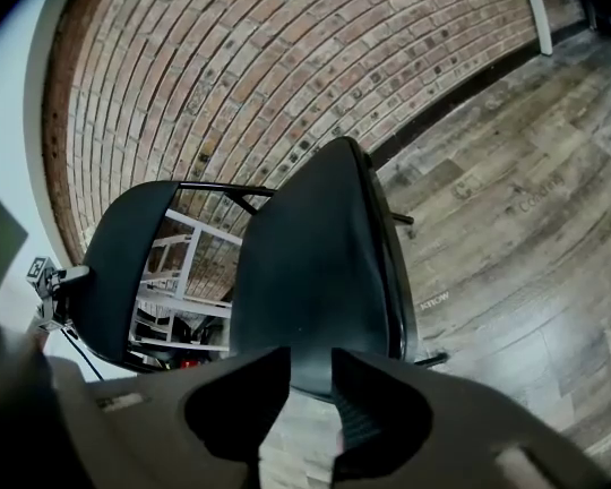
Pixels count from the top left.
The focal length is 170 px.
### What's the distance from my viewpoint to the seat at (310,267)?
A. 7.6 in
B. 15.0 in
A

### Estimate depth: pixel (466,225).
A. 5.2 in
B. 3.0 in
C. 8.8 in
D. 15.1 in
D

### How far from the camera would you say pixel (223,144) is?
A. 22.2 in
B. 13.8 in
A

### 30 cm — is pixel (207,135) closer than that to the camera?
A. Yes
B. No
B

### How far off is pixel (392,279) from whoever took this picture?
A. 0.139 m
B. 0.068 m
A

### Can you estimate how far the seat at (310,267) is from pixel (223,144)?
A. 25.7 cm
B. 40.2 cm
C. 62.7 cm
C

